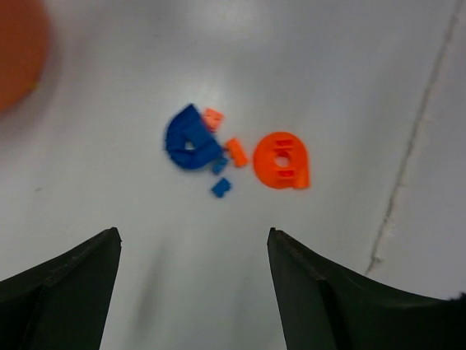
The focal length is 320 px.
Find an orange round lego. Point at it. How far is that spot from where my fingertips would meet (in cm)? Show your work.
Where the fingertips would meet: pixel (192, 238), depth ≈ 14.9 cm
Orange round lego: pixel (280, 161), depth ≈ 26.6 cm
Forward = object depth − fingertip depth = 26.6 − 14.9 = 11.7 cm
Right of the fingertips ≈ 6.7 cm
Down from the fingertips ≈ -4.9 cm
Distance = √(forward² + right² + down²) = √(11.7² + 6.7² + (-4.9)²) = 14.3 cm
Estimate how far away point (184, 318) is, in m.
0.273
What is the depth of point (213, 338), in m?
0.273
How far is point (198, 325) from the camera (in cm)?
27.3
